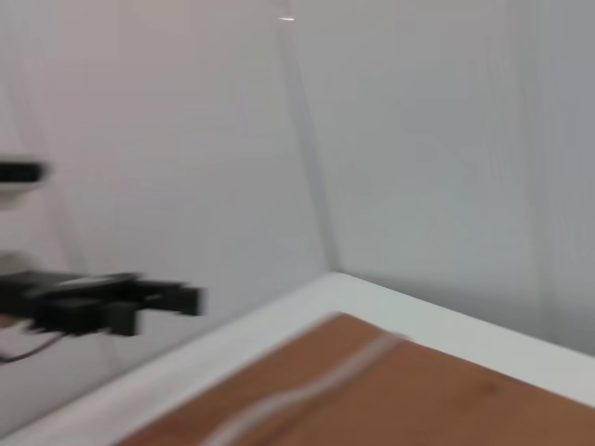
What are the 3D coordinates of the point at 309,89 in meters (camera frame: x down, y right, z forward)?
(-0.219, 0.009, 0.914)

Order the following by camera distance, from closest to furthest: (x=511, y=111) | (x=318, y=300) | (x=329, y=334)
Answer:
(x=329, y=334)
(x=511, y=111)
(x=318, y=300)

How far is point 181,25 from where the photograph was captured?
0.80 metres

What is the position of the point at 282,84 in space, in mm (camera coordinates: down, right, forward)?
(-228, -35, 915)

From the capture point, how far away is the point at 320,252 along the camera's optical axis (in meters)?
1.01

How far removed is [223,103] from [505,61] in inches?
16.28

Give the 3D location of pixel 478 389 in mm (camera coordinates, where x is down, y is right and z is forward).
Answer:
(109, 114, 372)

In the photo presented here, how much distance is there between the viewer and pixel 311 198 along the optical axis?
980 millimetres

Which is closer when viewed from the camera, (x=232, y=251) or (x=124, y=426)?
(x=124, y=426)

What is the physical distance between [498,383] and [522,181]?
0.35 metres

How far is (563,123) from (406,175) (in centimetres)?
24.6

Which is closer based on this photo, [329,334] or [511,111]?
[329,334]

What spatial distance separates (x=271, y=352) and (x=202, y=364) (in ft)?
0.94

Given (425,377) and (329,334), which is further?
(329,334)

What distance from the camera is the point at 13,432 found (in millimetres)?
702

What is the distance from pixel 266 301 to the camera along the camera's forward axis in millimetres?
944

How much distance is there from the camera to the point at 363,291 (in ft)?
2.89

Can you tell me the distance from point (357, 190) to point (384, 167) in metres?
0.08

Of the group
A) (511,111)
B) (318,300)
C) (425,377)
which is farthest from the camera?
(318,300)

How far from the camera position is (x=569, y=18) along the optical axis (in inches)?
22.17

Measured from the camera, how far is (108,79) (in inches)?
29.62

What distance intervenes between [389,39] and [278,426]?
0.53 meters

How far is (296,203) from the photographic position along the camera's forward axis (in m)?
0.96
